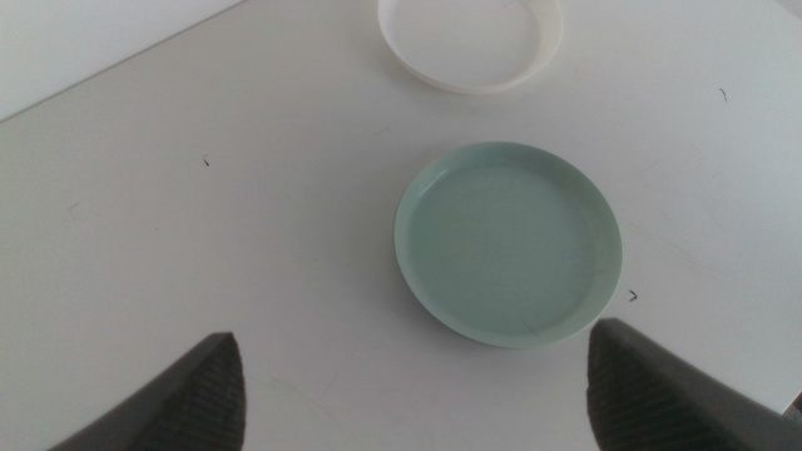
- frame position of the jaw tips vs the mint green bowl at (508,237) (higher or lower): lower
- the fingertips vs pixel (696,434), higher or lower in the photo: higher
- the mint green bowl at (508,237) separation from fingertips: 0.381 m
